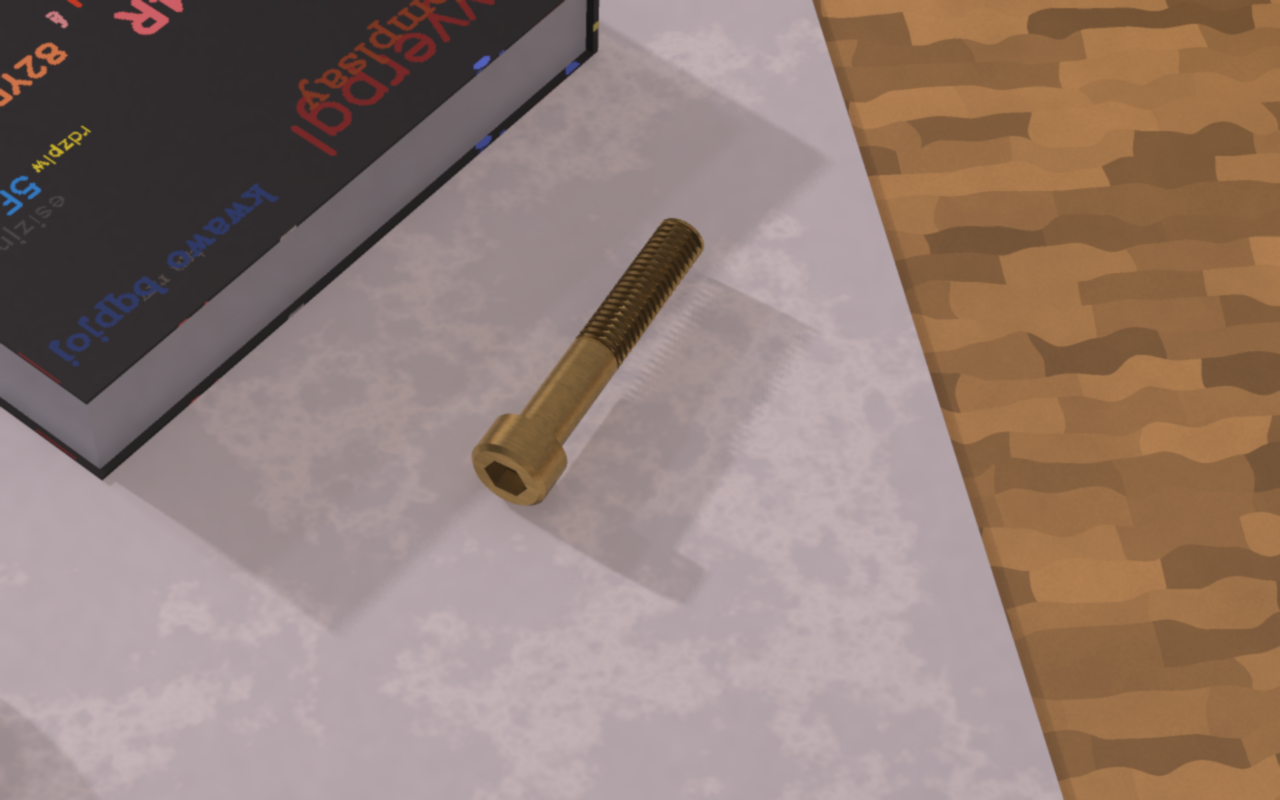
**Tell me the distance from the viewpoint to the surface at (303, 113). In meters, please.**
About 0.650 m.

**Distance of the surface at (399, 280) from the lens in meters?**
About 0.657 m.

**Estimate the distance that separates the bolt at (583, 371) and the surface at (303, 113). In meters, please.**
About 0.091 m.

